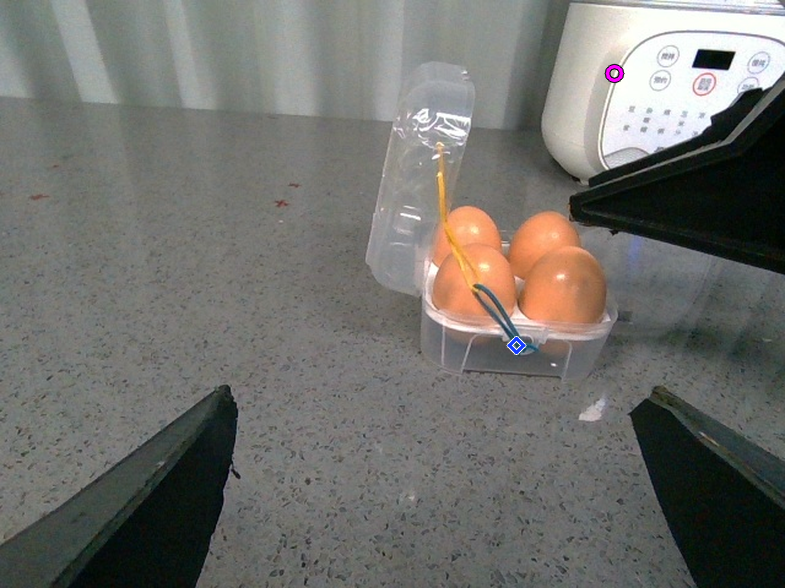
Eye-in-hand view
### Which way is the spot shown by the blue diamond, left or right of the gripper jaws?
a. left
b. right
b

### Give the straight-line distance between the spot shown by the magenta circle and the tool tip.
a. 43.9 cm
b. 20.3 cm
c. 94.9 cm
a

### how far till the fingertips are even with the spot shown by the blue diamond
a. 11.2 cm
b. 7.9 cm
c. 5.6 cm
a

